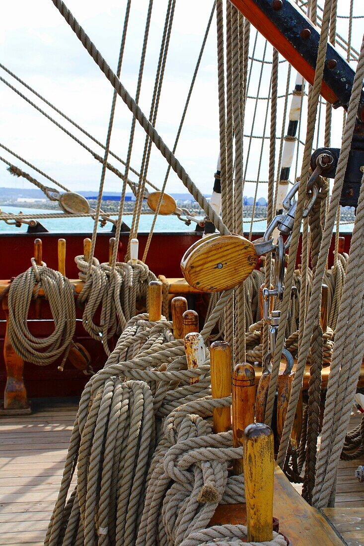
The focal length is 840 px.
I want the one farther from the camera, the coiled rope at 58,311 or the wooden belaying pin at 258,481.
coiled rope

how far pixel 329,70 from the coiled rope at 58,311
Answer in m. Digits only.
2.361

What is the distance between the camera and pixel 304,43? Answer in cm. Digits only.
196.3

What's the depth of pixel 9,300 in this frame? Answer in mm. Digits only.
3939

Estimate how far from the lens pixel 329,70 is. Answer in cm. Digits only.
196.5

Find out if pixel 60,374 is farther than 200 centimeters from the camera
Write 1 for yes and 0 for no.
1

